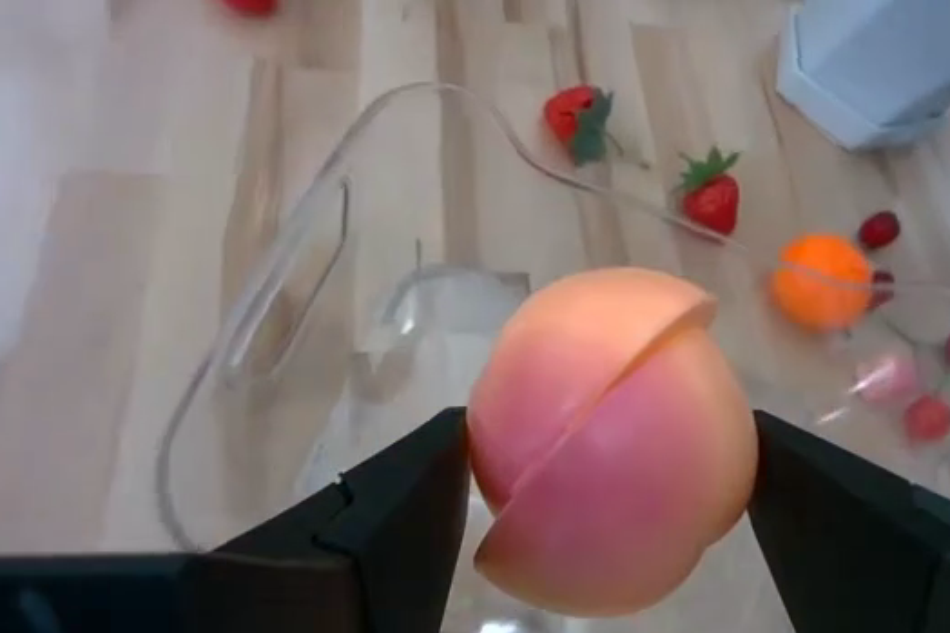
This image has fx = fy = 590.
vertical error from the tool axis to the strawberry near 709,187, wrist view = 19 millimetres up
the strawberry near 709,187 sideways distance from gripper = 78 millimetres right
the fruit near 822,292 left/right of gripper = right
